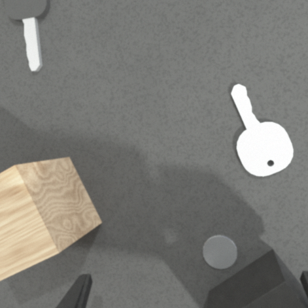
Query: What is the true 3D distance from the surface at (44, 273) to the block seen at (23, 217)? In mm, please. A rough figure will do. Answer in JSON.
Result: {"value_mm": 73}
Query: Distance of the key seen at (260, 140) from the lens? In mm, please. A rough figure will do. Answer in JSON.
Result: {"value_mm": 148}
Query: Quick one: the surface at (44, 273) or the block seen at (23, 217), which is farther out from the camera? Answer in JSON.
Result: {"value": "surface at (44, 273)"}
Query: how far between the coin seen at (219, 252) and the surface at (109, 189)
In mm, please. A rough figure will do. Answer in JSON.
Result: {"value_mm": 76}
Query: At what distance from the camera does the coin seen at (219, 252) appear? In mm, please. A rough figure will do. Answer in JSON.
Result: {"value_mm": 159}
